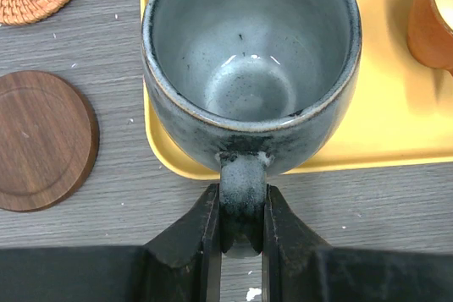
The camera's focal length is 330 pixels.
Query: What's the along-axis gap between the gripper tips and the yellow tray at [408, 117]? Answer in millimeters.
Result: Looks like 65mm.
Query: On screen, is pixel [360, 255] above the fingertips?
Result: No.
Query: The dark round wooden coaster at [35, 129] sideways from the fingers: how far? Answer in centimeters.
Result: Probably 12.9cm to the left.
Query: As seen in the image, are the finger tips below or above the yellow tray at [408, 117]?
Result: The finger tips appear below the yellow tray at [408, 117] in the image.
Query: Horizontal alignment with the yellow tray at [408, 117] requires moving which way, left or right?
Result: From what I can see, right.
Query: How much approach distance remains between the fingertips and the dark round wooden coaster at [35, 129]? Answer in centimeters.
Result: Still 6.2cm.
